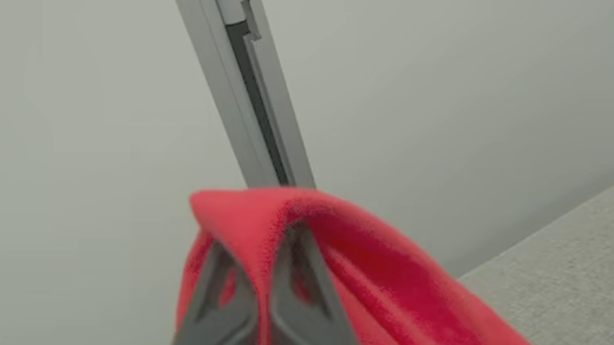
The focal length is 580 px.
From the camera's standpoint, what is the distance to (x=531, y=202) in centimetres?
66.0

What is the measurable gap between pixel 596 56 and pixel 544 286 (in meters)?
0.412

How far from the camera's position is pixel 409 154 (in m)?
0.581

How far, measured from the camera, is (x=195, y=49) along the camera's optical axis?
1.540 ft

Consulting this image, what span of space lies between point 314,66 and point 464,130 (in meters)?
0.182

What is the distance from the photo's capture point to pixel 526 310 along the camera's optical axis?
0.297 m

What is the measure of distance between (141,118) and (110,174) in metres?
0.053

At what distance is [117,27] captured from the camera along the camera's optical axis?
0.440m

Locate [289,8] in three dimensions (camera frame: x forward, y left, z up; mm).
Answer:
(489, 15, 137)

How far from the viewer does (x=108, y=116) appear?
17.92 inches

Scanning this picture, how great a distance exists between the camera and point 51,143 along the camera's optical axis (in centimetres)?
44.4

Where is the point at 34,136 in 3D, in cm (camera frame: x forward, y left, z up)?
(43.7, 21.0, 2.8)

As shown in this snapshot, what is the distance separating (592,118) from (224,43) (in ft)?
1.400

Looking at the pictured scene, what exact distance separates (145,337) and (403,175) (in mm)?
295

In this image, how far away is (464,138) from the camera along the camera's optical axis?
0.602 m

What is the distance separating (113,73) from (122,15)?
44 mm

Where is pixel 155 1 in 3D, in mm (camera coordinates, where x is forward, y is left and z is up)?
(445, 117, 131)

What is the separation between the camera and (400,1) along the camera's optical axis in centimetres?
52.5
